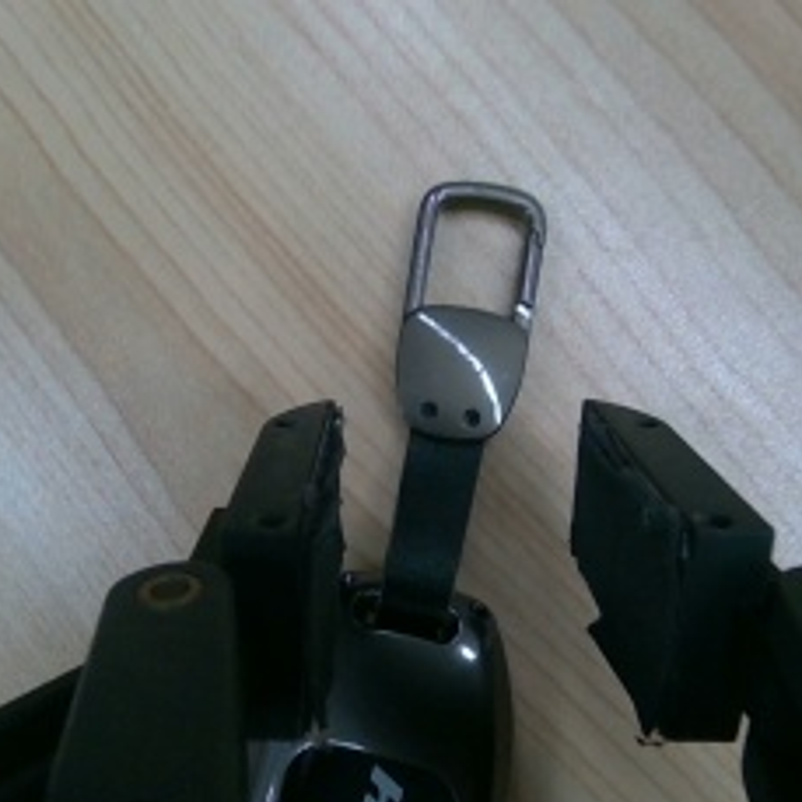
> How long do you think the black strap seen at (439, 474) is?
Approximately 2.8 centimeters
> Could you tell me the width of the black strap seen at (439, 474)?
Approximately 1.1 centimeters
> What's the depth to the grey metal carabiner clip?
Approximately 12.1 centimeters
